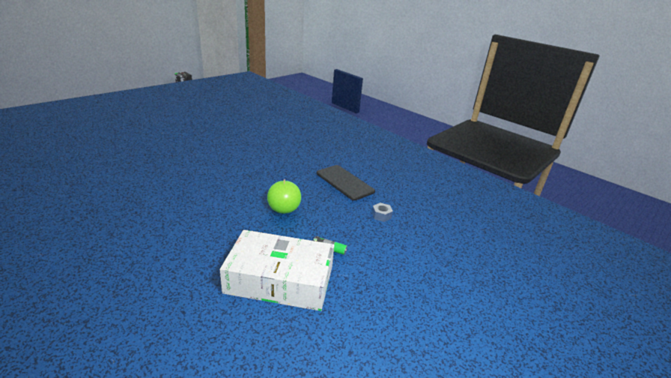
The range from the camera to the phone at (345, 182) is 968 millimetres.
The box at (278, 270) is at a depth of 625 millimetres.
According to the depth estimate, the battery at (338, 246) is 745 millimetres from the camera.
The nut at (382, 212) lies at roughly 847 millimetres from the camera.
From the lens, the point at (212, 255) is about 722 millimetres away.
